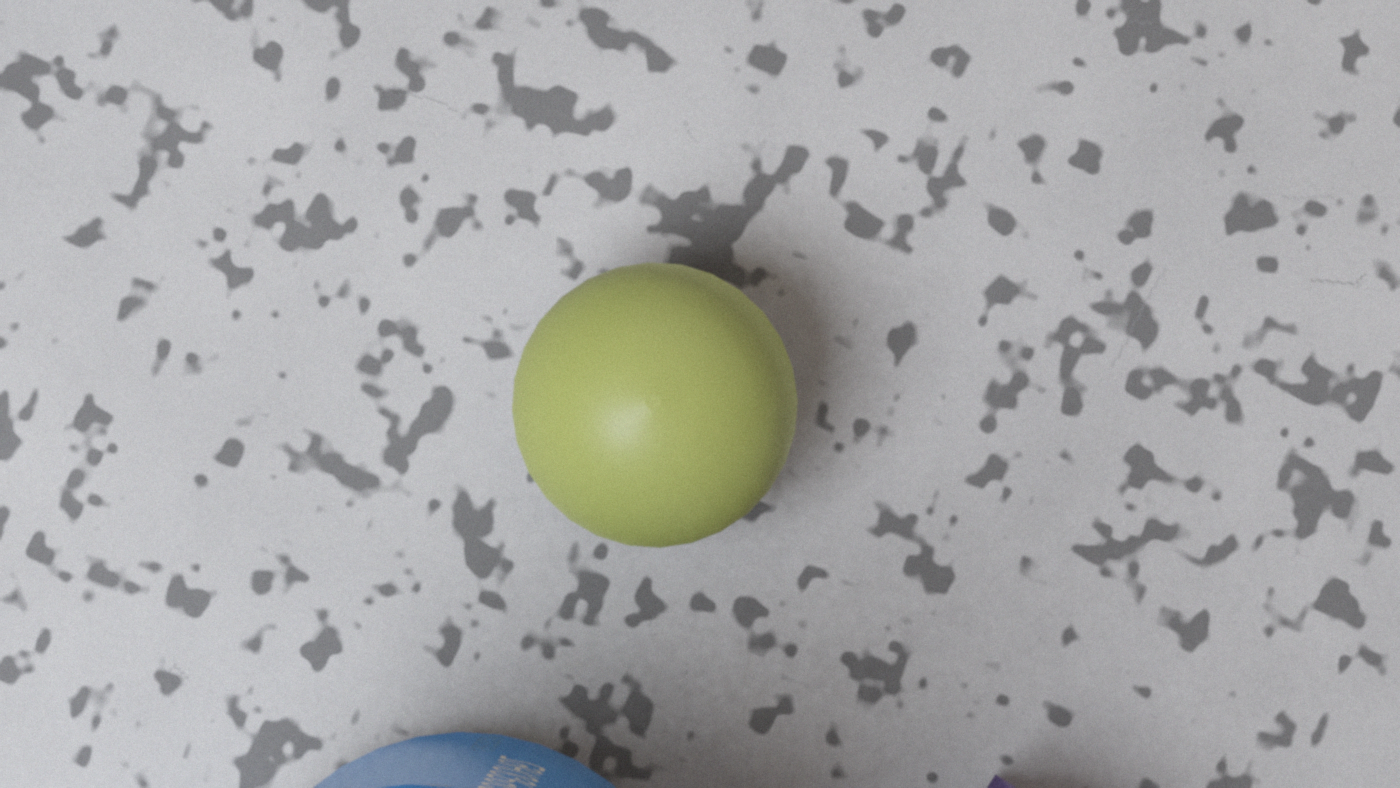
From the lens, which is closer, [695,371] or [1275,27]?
[695,371]

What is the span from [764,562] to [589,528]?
0.121 feet

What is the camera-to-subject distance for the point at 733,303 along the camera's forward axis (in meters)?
0.482

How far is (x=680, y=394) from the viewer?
47.1cm

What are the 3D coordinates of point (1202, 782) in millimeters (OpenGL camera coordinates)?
(77, -59, -511)

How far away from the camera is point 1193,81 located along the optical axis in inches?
20.21

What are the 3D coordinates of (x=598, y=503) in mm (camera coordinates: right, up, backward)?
(-15, -16, -478)

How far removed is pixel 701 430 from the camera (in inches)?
18.57

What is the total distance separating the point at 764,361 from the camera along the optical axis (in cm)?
47.9

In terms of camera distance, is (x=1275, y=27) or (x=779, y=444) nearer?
(x=779, y=444)

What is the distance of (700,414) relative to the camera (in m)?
0.471

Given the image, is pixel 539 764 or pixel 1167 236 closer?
pixel 539 764

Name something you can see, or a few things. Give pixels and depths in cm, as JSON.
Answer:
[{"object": "ball", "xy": [654, 405], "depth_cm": 47.0}]

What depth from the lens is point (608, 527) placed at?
48.2 centimetres

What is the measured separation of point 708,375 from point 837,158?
0.186 ft

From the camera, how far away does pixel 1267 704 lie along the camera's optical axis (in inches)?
20.11

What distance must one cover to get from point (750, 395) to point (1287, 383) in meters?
0.091

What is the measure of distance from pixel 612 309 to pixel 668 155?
0.147 feet
